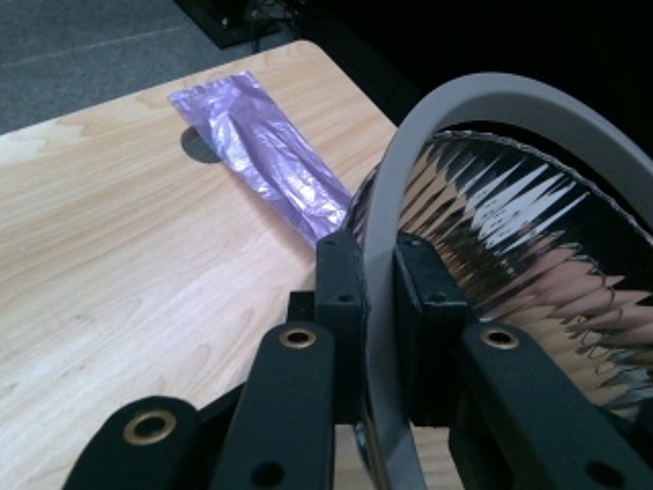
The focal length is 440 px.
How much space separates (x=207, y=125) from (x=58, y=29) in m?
1.131

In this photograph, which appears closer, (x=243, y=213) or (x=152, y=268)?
(x=152, y=268)

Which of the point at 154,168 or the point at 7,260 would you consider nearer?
the point at 7,260

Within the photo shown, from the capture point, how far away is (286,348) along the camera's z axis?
6.9cm

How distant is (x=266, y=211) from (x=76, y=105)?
996mm

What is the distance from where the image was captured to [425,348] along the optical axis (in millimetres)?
78

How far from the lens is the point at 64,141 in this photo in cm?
39.7

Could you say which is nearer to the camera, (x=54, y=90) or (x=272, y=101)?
(x=272, y=101)

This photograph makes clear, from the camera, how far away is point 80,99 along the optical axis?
46.61 inches

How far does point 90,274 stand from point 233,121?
219 mm

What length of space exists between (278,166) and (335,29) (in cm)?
120.7

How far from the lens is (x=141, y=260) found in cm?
37.3

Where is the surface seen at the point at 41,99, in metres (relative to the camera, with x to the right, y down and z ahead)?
(-0.733, -0.376, 1.142)

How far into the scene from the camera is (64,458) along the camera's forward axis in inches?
11.43

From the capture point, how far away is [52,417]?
0.298 m

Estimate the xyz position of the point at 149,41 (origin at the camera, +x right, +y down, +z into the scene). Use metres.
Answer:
(-0.549, -0.632, 1.378)

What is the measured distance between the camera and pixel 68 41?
49.53 inches
